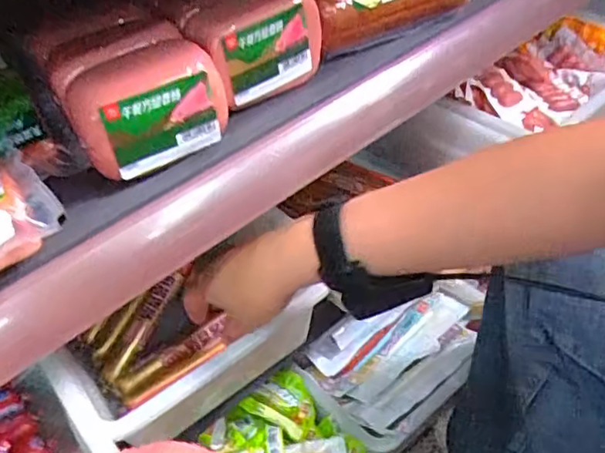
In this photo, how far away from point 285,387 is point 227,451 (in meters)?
0.092

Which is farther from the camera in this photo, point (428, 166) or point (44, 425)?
point (428, 166)

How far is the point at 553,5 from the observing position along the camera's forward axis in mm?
654

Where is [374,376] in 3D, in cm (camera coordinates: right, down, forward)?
(8.4, 17.5, 69.1)

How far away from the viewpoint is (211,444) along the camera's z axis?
65.2 cm

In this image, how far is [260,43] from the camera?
43.7 centimetres

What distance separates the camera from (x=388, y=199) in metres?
0.390

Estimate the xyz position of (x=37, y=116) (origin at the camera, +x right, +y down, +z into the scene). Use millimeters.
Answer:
(-182, -75, 407)

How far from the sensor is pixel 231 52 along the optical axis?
0.425 m

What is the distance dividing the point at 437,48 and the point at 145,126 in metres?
0.283

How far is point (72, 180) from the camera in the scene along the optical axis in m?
0.396

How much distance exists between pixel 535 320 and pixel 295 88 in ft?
0.879

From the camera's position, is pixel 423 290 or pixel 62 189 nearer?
pixel 62 189

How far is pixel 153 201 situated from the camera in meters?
0.400

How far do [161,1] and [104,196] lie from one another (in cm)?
18.1

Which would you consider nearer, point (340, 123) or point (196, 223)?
point (196, 223)

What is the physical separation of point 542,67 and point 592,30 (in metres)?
0.084

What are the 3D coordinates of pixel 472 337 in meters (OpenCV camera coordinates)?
(0.211, 0.138, 0.735)

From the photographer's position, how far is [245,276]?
446 millimetres

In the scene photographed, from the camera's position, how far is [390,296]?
444 mm

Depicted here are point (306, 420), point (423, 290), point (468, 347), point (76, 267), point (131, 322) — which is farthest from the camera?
point (468, 347)

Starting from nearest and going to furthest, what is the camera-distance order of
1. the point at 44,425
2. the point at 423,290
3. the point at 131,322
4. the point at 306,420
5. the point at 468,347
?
the point at 423,290 < the point at 44,425 < the point at 131,322 < the point at 306,420 < the point at 468,347

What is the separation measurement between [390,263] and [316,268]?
0.171 feet
